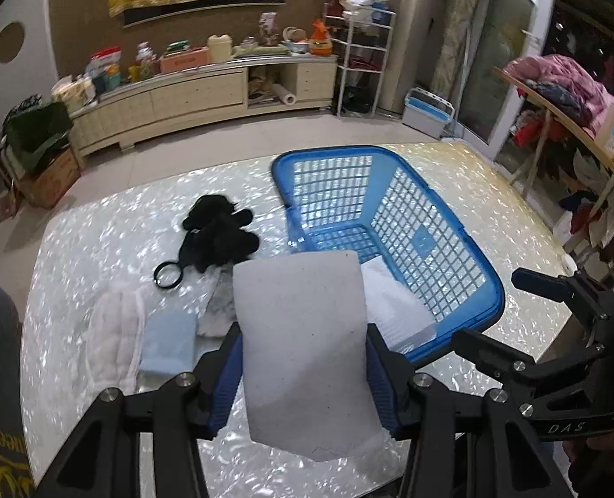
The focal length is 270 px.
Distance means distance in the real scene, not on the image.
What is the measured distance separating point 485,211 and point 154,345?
66.8 centimetres

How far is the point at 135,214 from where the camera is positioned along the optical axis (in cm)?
40.5

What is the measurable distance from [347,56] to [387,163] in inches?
58.63

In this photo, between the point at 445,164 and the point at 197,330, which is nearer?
the point at 197,330

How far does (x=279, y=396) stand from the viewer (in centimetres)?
9.2

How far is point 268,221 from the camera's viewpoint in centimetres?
41.7

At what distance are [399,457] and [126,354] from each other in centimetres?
33.9

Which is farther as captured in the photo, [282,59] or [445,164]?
[282,59]

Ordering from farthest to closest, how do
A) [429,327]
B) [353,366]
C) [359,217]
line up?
[359,217] → [429,327] → [353,366]

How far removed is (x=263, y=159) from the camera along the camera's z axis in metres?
0.524

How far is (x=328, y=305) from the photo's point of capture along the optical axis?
0.103 m

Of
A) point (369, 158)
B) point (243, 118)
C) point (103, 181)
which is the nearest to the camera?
point (369, 158)

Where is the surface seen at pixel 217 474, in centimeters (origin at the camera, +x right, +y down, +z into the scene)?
(-9.3, 23.6, 19.5)

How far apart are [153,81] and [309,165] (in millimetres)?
1347

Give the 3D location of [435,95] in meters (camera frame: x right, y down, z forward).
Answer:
(0.963, -1.149, 1.599)

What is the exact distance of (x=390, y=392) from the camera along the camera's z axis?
0.220 feet

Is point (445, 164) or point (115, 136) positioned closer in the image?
point (445, 164)

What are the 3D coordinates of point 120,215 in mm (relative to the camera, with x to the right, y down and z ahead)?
(-340, -64, 401)

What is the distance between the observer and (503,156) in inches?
65.29

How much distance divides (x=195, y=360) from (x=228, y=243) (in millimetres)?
151

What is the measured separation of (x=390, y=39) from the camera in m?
1.309

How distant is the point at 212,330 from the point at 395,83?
198.7cm

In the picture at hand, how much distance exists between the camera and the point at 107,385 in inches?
8.60
